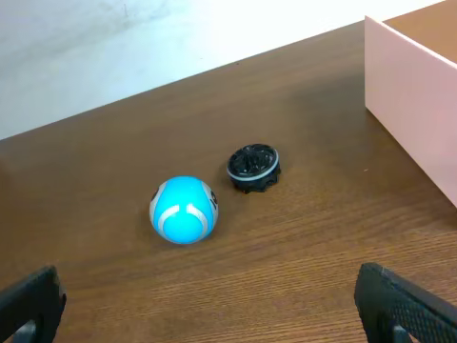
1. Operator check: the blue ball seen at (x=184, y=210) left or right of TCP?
Left
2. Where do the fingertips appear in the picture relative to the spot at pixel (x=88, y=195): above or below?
Below
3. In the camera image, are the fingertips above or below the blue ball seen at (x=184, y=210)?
Below
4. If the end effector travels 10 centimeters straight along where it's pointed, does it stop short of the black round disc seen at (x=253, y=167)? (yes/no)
Yes
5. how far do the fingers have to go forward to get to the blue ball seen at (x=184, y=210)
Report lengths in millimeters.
140 millimeters
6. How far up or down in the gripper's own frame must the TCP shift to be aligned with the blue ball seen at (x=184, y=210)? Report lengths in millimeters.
66 millimeters down
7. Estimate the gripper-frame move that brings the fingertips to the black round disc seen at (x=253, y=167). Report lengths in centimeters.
4.1 centimeters right, 5.7 centimeters down, 20.4 centimeters forward
